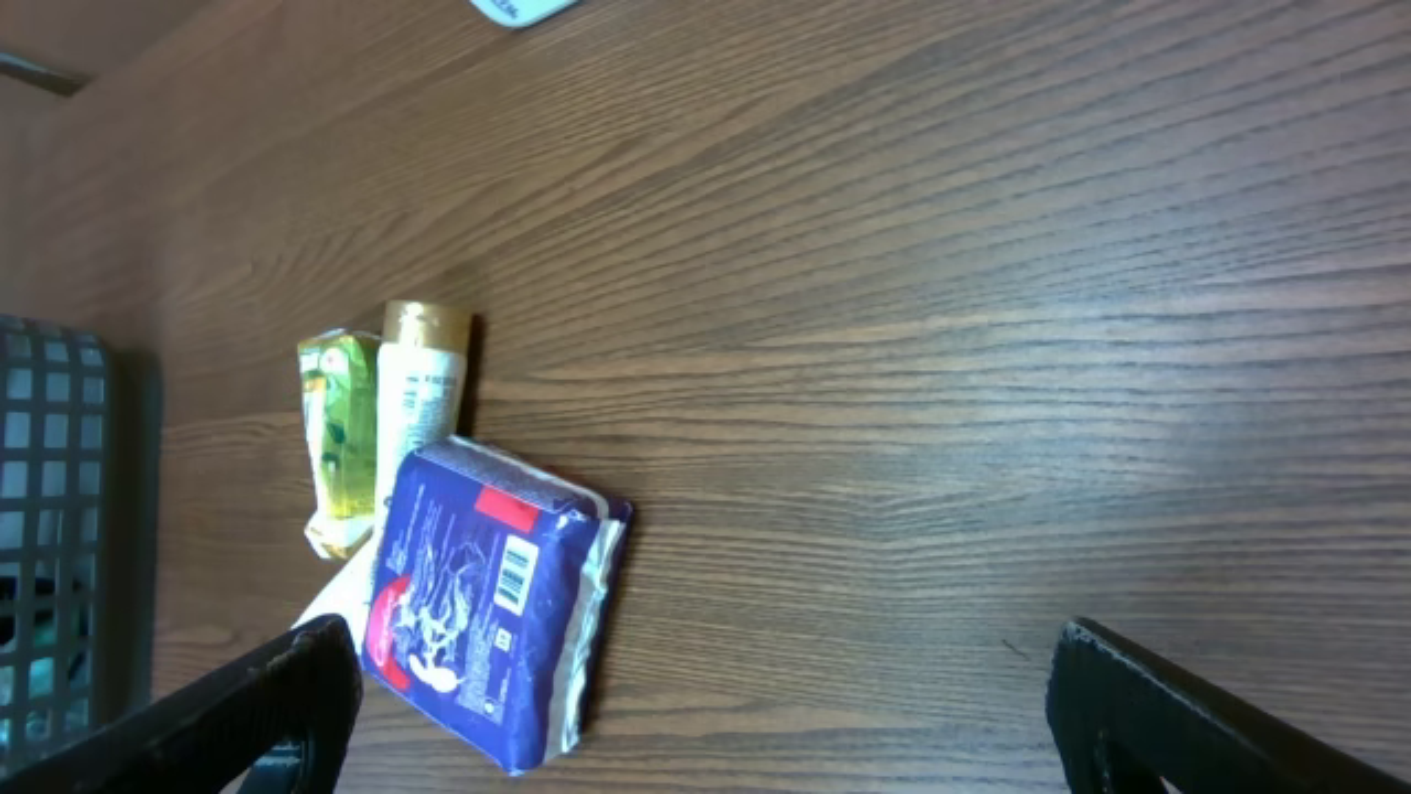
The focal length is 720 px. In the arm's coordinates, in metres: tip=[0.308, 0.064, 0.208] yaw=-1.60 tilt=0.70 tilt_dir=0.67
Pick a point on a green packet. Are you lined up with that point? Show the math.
Green packet: pixel (336, 353)
Where the gripper would land, going straight down: (959, 522)
Offset right in the picture ≈ -0.345 m
Offset up in the picture ≈ 0.086 m
Picture right, in the arm's axes = (cos(yaw), sin(yaw)) = (cos(-1.60), sin(-1.60)) = (-0.029, -1.000)
Picture up, in the arm's axes = (-sin(yaw), cos(yaw)) = (1.000, -0.029)
Move = offset right × picture right + offset up × picture up = -0.345 × (-0.029, -1.000) + 0.086 × (1.000, -0.029) = (0.096, 0.343) m
Goal = tip + move = (0.308, 0.064) + (0.096, 0.343) = (0.404, 0.407) m
Length of the move = √(0.096² + 0.343²) = 0.356 m
Lined up (within 0.02 m)? 0.356 ≥ 0.02, so no
